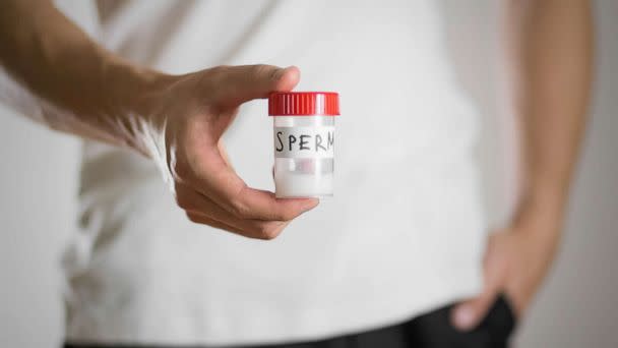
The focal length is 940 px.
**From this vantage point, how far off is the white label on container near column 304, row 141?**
60.4 cm.

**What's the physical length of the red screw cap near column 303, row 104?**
4.5 cm.

